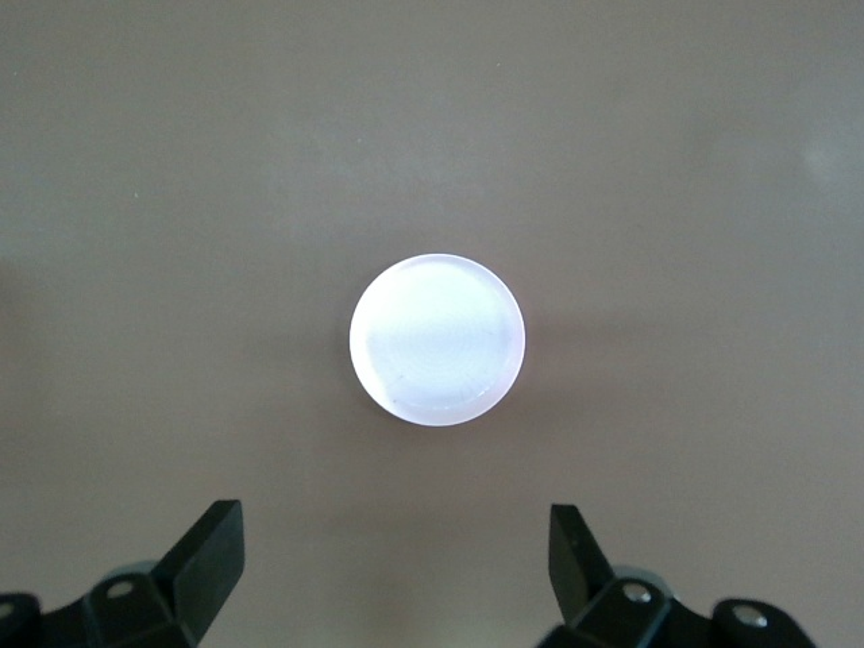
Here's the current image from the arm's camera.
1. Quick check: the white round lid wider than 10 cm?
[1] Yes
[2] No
[1]
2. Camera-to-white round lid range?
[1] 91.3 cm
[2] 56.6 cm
[2]
